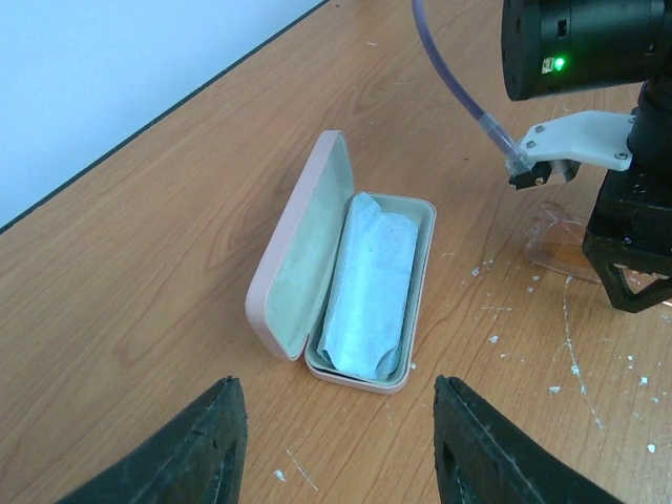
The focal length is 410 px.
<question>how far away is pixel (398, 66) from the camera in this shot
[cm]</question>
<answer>Roughly 50.5 cm.</answer>
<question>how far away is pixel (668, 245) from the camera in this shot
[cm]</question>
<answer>Roughly 21.4 cm.</answer>
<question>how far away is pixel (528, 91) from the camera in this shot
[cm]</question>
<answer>Roughly 19.3 cm.</answer>
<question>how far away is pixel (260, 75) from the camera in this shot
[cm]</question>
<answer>Roughly 51.6 cm.</answer>
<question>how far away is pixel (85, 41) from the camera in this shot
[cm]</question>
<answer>Roughly 40.3 cm.</answer>
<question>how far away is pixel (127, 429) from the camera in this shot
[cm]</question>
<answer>Roughly 26.1 cm.</answer>
